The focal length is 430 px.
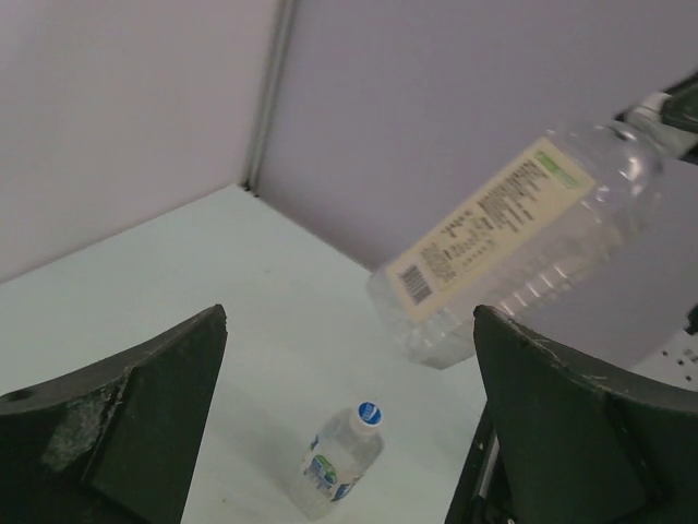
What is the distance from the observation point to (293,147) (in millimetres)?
943

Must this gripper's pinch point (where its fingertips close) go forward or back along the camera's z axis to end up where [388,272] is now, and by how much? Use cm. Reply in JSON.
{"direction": "forward", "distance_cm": 16.2}

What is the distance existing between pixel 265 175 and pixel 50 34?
0.537m

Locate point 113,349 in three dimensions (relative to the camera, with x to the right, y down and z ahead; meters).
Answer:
(-0.338, 0.120, 0.599)

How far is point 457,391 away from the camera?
0.748 metres

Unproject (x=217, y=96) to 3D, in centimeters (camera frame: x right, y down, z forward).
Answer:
(-25.2, -31.4, 79.0)

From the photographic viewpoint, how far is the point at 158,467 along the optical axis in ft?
0.327

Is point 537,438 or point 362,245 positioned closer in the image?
point 537,438

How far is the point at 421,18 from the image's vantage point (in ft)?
2.340

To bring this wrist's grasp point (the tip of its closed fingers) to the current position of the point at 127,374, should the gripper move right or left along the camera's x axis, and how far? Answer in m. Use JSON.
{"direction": "left", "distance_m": 0.045}

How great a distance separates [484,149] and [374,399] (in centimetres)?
47.1

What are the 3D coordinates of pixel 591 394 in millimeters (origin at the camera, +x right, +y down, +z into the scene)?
(43, 23, 76)

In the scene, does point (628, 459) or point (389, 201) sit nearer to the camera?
point (628, 459)

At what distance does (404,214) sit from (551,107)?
33.2 cm

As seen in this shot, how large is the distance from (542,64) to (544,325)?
47.9 centimetres

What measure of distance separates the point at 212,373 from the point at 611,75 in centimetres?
72.3

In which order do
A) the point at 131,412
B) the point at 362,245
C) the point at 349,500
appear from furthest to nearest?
1. the point at 362,245
2. the point at 349,500
3. the point at 131,412

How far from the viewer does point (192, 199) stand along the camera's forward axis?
89.0 centimetres

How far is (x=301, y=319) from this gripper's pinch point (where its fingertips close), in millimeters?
616

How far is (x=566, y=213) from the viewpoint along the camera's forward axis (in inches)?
9.46

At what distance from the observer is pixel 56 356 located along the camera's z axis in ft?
1.860

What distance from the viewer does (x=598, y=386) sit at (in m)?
0.079

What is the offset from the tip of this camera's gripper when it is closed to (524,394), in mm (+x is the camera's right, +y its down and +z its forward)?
(45, 15, -44)

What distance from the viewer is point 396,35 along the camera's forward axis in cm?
74.4

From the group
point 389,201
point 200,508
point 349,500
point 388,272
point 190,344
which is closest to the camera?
point 190,344

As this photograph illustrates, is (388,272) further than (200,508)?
No

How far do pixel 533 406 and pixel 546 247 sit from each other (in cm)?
16.9
